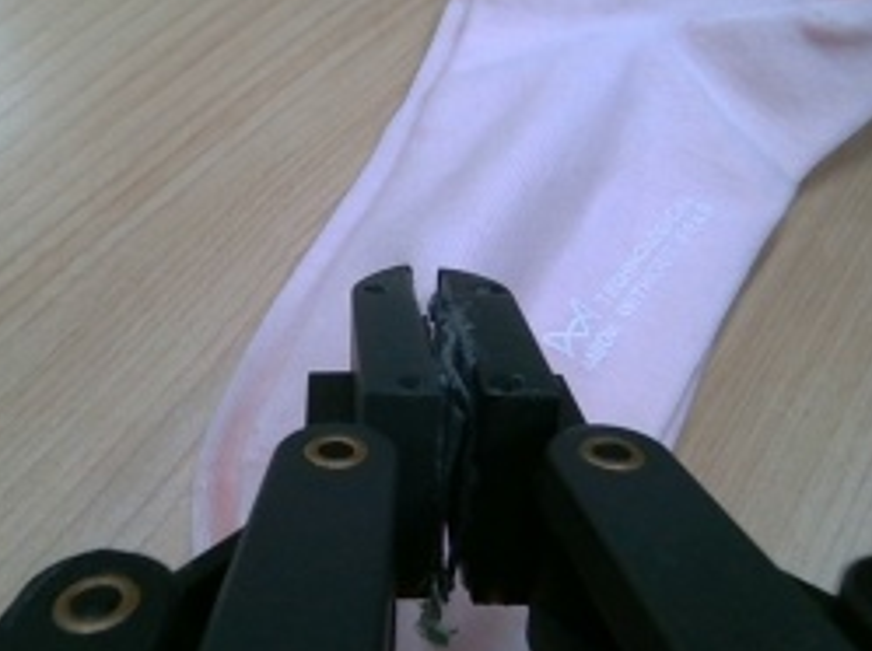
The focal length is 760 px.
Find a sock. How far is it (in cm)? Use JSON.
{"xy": [677, 40], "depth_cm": 17.1}
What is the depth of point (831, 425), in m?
0.134
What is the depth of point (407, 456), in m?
0.080
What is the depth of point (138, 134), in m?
0.158
